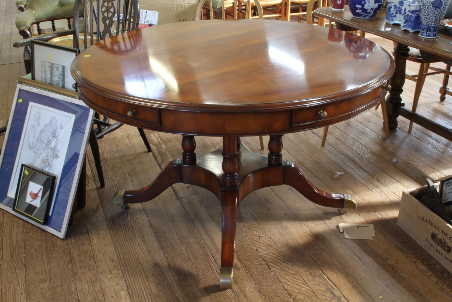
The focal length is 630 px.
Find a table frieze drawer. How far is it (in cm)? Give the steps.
Pixel: (335, 110)
Edge pixels: (292, 122), (383, 95)
Span in the image = sqrt((383 - 292)**2 + (122 - 95)**2) = 95 px
True span ~ 31.4 cm
Distance from the camera = focal length * true span / span in the image = 630 * 31.4 / 95 = 208.2 cm
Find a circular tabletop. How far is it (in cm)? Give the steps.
Pixel: (231, 74)
Edge pixels: (73, 76), (392, 71)
Span in the image = sqrt((392 - 73)**2 + (76 - 71)**2) = 319 px
True span ~ 112.0 cm
Distance from the camera = focal length * true span / span in the image = 630 * 112.0 / 319 = 221.2 cm
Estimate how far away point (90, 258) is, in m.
2.558
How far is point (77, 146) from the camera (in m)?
2.676
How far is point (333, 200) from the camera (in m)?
2.738
